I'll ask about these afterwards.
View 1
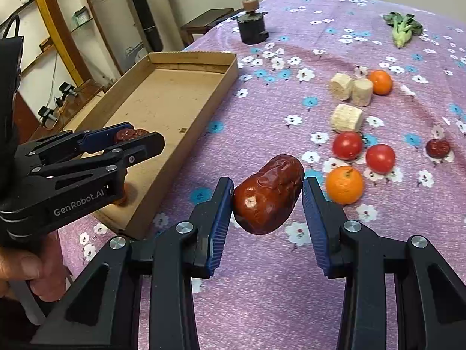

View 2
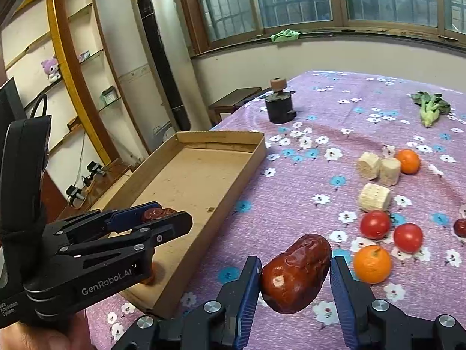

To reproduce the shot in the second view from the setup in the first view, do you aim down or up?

Up

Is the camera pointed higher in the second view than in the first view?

Yes

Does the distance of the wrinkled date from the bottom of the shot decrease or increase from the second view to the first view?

Increase

